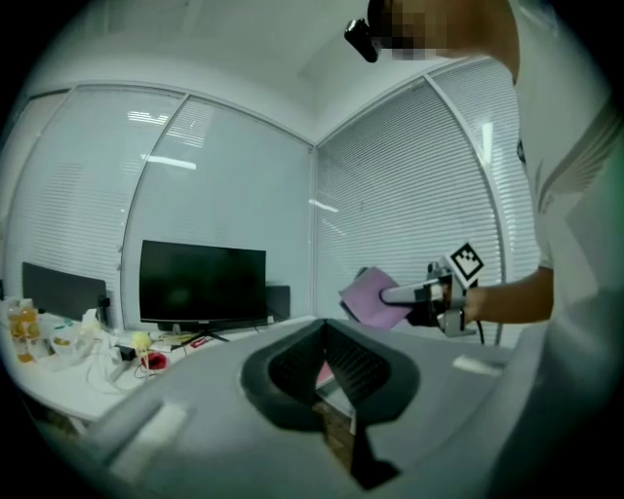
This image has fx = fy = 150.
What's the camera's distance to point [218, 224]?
approx. 85.6 centimeters
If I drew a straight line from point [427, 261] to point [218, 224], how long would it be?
approx. 124.5 centimeters
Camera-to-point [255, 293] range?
approx. 77.2 centimeters
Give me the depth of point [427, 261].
approx. 64.6 centimeters
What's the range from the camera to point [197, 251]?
approx. 62.1 centimeters
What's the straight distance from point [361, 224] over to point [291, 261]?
approx. 61.4 centimeters
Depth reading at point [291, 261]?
approx. 117.7 centimeters
